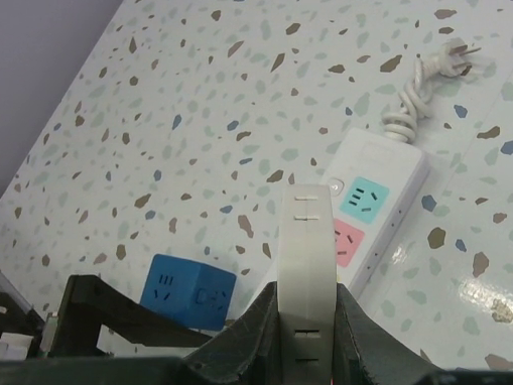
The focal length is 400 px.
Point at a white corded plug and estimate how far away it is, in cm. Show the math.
Pixel: (447, 61)
Edge pixels: (387, 136), (460, 39)
Apparent size = √((460 - 387)² + (136 - 39)²) = 121 px
Actual size ≈ 10.9 cm
Depth = focal length · actual size / apparent size = 400 · 10.9 / 121 = 36.0 cm
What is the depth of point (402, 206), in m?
0.335
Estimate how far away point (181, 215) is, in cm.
45.4
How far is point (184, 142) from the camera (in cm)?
48.3
